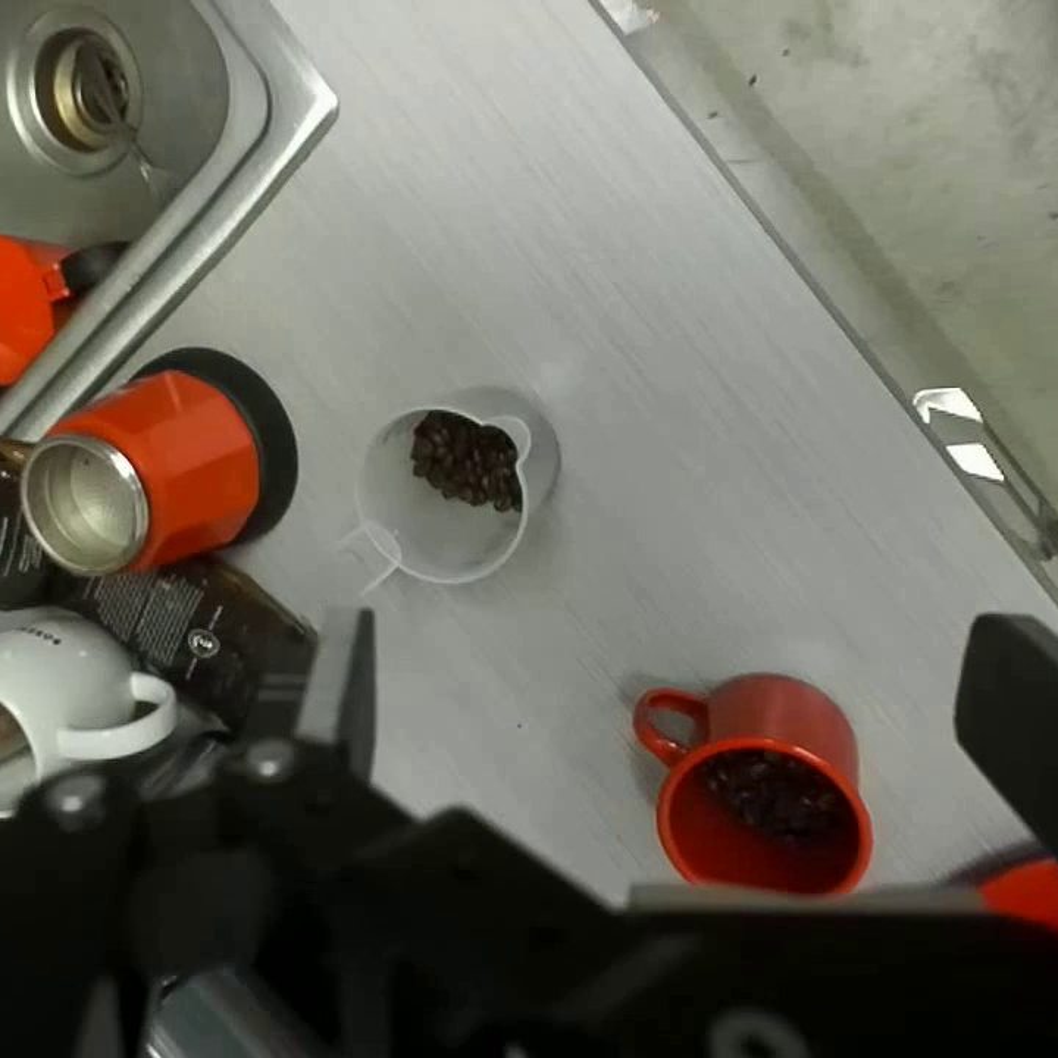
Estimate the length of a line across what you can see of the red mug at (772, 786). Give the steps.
True span ≈ 9.3 cm
Opposite edges: (658, 805), (857, 773)
Span in the image = √((857 − 658)² + (805 − 773)²) = 202 px
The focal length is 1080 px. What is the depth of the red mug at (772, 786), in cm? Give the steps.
Distance from the camera = focal length × true span / span in the image = 1080 × 9.3 / 202 = 49.7 cm
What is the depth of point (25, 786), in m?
0.595
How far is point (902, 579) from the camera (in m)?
0.520
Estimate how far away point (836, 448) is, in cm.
51.3
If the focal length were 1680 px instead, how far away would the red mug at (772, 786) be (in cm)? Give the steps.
Distance from the camera = focal length × true span / span in the image = 1680 × 9.3 / 202 = 77.3 cm
